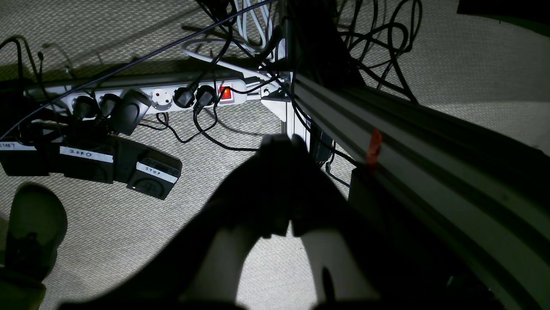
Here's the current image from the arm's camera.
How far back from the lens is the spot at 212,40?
The camera is 0.604 meters from the spot at 212,40.
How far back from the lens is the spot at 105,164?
The camera is 0.687 meters from the spot at 105,164.
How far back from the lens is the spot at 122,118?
The camera is 0.577 meters from the spot at 122,118.
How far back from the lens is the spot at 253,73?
The camera is 0.604 meters from the spot at 253,73.
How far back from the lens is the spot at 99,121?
The camera is 0.615 meters from the spot at 99,121.
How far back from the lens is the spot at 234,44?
The camera is 0.616 meters from the spot at 234,44.
